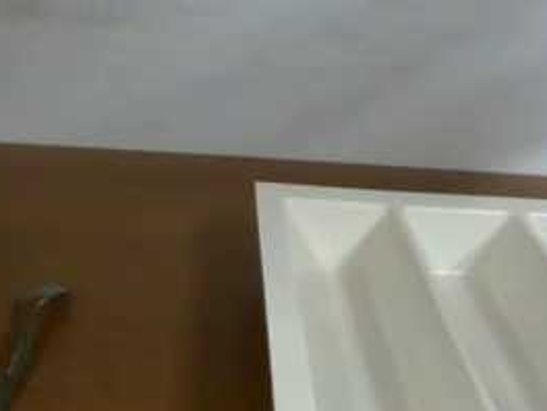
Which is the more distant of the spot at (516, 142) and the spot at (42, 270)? the spot at (516, 142)
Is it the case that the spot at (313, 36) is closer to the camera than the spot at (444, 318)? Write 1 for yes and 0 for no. 0
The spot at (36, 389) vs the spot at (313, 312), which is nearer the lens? the spot at (36, 389)
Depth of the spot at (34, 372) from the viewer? 34.6 cm
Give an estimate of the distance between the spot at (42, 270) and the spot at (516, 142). 44.8 cm
